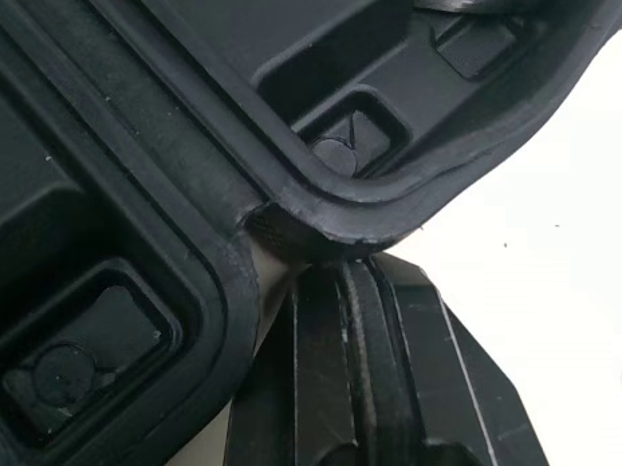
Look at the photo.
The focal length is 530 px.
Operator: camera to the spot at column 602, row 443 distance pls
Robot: It's roughly 0.104 meters from the lens.
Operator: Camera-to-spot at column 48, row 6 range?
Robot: Approximately 0.071 meters.
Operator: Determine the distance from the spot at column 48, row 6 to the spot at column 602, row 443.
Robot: Around 0.123 meters, point to point.
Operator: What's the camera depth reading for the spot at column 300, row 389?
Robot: Estimated at 0.061 meters.
